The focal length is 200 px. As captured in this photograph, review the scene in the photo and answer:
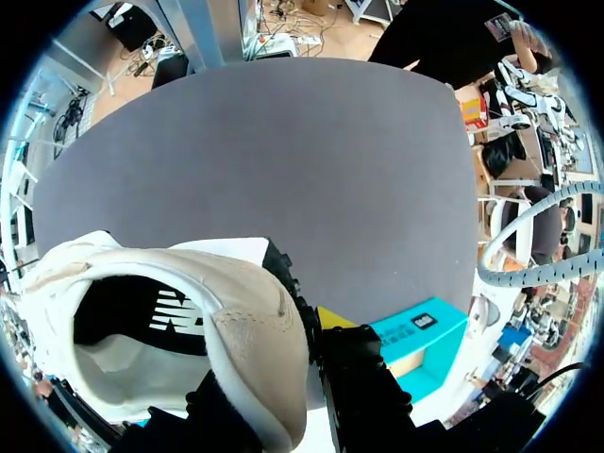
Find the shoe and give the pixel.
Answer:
[190, 322]

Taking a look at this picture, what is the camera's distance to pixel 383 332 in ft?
1.253

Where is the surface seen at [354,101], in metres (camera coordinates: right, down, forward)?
(0.117, -0.281, 0.355)

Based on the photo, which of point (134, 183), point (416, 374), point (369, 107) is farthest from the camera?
point (416, 374)

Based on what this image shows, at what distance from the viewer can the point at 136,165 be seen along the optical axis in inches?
11.82

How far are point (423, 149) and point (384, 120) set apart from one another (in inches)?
4.95

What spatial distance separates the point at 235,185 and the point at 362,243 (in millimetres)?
274

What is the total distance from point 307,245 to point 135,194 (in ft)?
1.249

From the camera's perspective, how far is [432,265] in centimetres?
44.0

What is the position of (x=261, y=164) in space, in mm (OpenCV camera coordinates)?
(-70, -121, 347)

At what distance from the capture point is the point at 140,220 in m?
0.318

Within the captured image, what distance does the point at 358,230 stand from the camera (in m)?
0.392

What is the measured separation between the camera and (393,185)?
0.392 meters

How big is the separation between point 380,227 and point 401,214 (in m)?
0.063

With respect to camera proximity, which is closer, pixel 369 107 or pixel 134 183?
pixel 134 183

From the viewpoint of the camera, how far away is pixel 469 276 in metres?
0.483

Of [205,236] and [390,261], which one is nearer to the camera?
[205,236]

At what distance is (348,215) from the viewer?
0.385 metres
